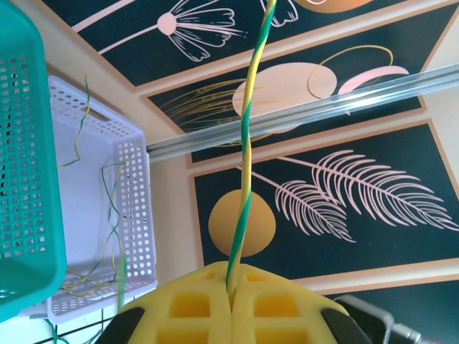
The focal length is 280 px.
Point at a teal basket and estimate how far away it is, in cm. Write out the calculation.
Location: (32, 246)
Opposite edges: (33, 24), (33, 304)
Span in the image = 304 − 24 = 280 px
Actual span ≈ 33.9 cm
Depth = focal length × actual span / span in the image = 280 × 33.9 / 280 = 33.9 cm
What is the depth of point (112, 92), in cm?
58.4
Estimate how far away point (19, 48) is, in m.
0.361
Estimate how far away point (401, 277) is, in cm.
61.1
